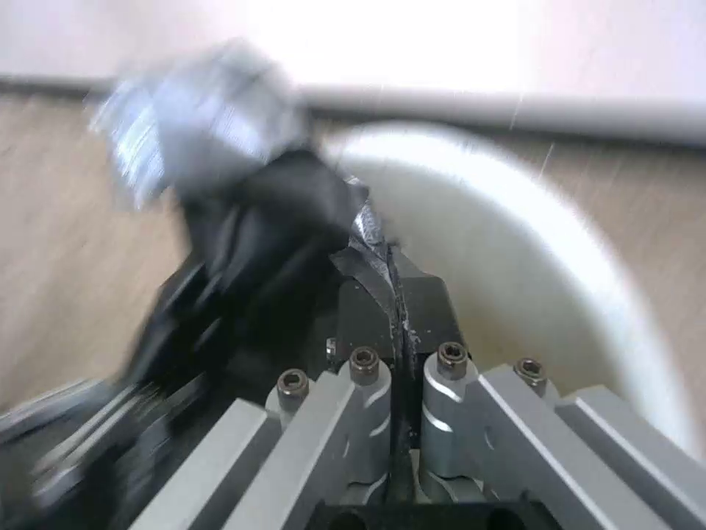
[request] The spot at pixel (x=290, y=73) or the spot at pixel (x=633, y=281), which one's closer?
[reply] The spot at pixel (x=633, y=281).
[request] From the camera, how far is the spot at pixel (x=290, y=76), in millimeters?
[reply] 568 millimeters.
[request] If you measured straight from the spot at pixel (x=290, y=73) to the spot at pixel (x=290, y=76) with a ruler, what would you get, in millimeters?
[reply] 3 millimeters.
